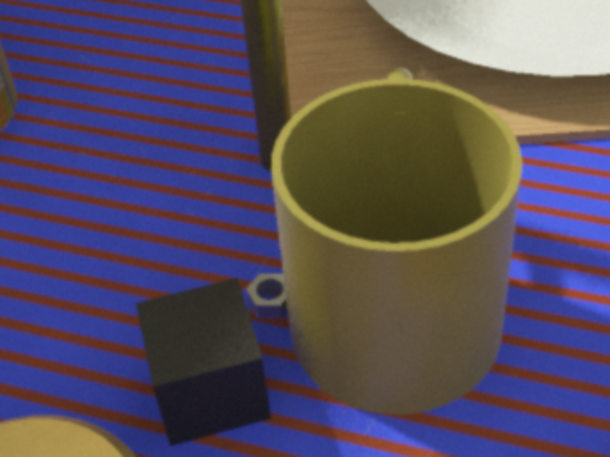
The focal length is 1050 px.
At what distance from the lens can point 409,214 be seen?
1.358ft

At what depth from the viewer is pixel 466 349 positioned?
36.1cm

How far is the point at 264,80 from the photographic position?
43.0cm

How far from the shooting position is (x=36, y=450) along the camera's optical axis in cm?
33.7

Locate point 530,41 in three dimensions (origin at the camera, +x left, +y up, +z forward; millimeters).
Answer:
(-110, 91, 506)

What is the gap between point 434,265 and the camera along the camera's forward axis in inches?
12.61

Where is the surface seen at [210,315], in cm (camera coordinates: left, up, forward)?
(3.3, -3.0, 36.7)

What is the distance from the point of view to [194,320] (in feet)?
1.20

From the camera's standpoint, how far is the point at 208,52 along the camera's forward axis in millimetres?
531

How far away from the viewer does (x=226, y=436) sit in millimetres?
376
